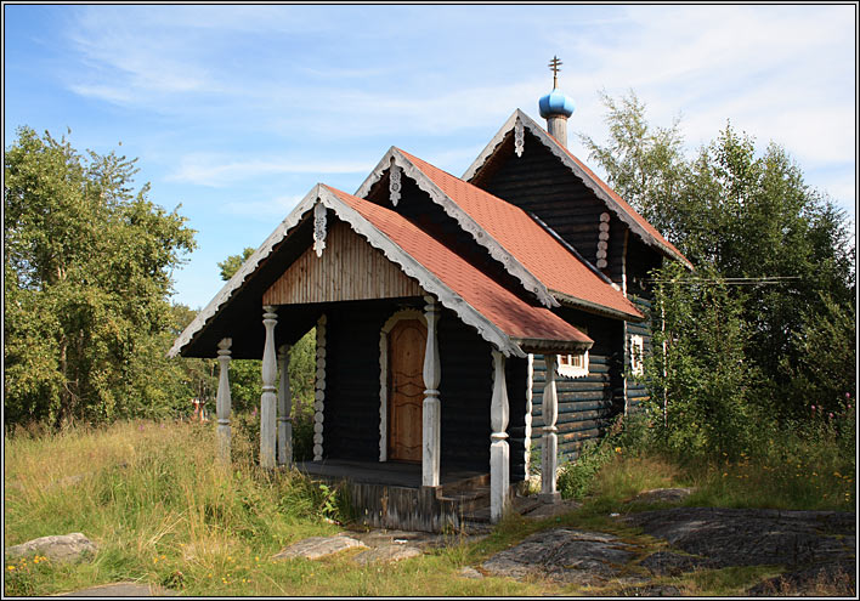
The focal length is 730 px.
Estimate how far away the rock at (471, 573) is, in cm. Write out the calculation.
Edges: (459, 570), (484, 576)
Actual size ~ 26.6 cm
Size in the image = sqrt((484 - 459)**2 + (576 - 570)**2) = 26 px
Depth = focal length * actual size / size in the image = 730 * 26.6 / 26 = 746.8 cm
